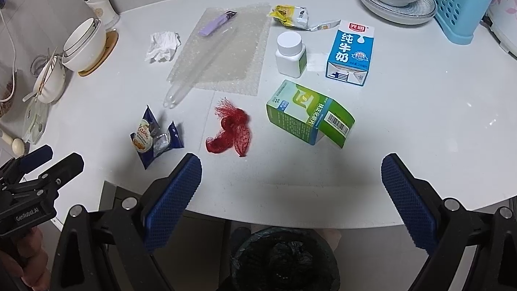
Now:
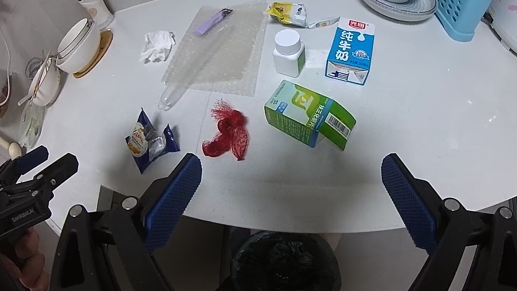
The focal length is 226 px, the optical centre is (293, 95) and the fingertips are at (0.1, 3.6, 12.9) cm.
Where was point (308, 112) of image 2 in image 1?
[308, 110]
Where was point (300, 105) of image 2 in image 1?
[301, 104]
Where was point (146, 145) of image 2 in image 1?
[151, 141]
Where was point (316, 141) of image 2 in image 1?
[316, 138]
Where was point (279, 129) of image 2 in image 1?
[280, 127]
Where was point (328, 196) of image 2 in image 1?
[327, 193]
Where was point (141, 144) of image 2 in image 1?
[146, 140]
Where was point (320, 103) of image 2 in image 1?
[320, 102]
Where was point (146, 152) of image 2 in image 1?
[151, 148]
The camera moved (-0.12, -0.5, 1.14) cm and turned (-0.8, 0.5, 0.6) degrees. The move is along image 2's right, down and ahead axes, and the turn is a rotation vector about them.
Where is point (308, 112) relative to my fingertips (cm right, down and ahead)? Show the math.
Match in image 1: (308, 110)
Lens distortion: small
Without the rotation = (308, 110) rotated by (0.8, -0.5, -0.6) degrees = (306, 107)
Shift in y = 107 - 112 = -5 px, too small to triangulate
Estimated depth ~ 26.6 cm
Right of the camera = (x - centre x) * depth / focal length = (308 - 293) * 26.6 / 226 = 1.8 cm
Down from the camera = (y - centre y) * depth / focal length = (112 - 95) * 26.6 / 226 = 2.0 cm
Offset = (right, down, depth) - fingertips = (1.8, 2.0, 26.6) - (0.1, 3.6, 12.9) = (1.7, -1.6, 13.7) cm
Between the fingers? no
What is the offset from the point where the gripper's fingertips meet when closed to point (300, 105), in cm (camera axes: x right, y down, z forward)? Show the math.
Match in image 1: (301, 104)
Lens distortion: small
Without the rotation = (301, 104) rotated by (0.8, -0.5, -0.6) degrees = (299, 101)
Shift in y = 101 - 105 = -4 px, too small to triangulate
Estimated depth ~ 27.1 cm
Right of the camera = (x - centre x) * depth / focal length = (300 - 293) * 27.1 / 226 = 0.8 cm
Down from the camera = (y - centre y) * depth / focal length = (105 - 95) * 27.1 / 226 = 1.2 cm
Offset = (right, down, depth) - fingertips = (0.8, 1.2, 27.1) - (0.1, 3.6, 12.9) = (0.7, -2.4, 14.2) cm
Between the fingers? no
